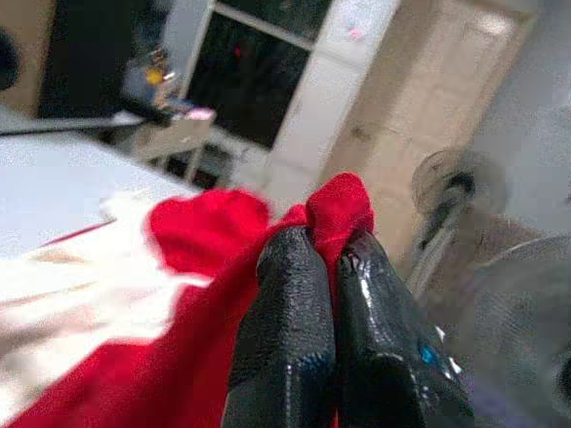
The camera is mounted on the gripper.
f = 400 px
How much greater is the camera distance to pixel (x=540, y=399) than to pixel (x=60, y=290)?
=> That's about 42.0 cm.
which one is more distant pixel (x=52, y=367) or pixel (x=67, y=250)
=> I'd go with pixel (x=67, y=250).
Please estimate how far pixel (x=540, y=399) lies from pixel (x=559, y=388).
=> 4.2 cm
in the picture how much farther away pixel (x=559, y=388) is than pixel (x=94, y=385)
=> About 44.5 cm.
